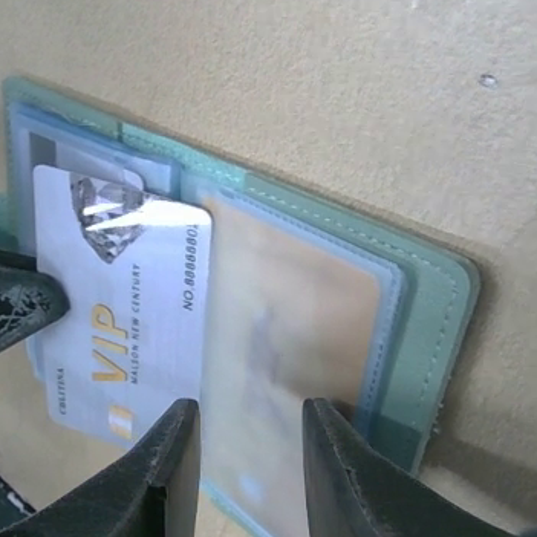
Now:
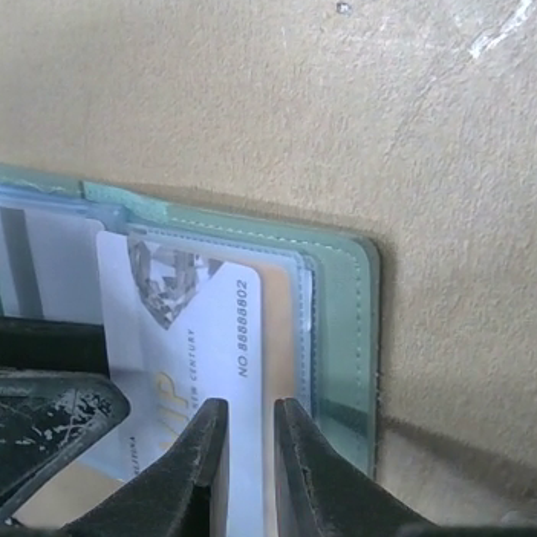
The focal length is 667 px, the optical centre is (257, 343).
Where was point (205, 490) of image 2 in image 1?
on the gripper
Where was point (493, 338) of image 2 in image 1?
out of view
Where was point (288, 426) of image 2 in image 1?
on the gripper
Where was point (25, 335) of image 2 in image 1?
moved
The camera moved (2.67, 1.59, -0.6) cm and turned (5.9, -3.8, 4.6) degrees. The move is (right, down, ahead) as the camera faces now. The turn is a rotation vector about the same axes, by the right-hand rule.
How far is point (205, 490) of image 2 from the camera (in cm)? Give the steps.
Same point in image 1: it moves with the camera, so can't triangulate
Depth ≈ 9.3 cm
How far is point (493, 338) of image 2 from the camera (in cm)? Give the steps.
Same point in image 1: out of view, so can't triangulate
Depth ≈ 12.4 cm
